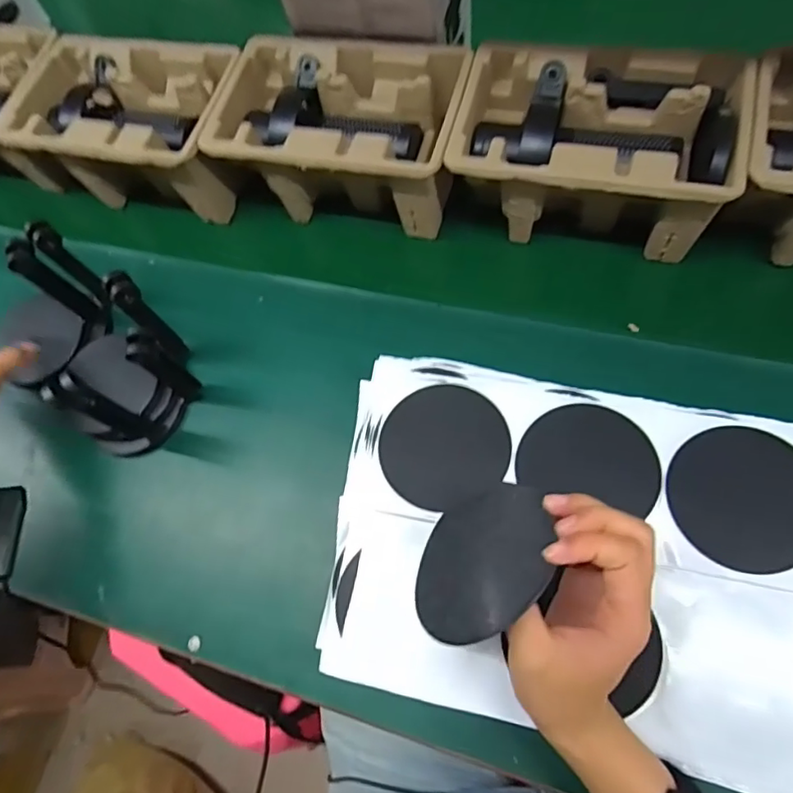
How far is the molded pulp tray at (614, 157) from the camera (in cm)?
48.8
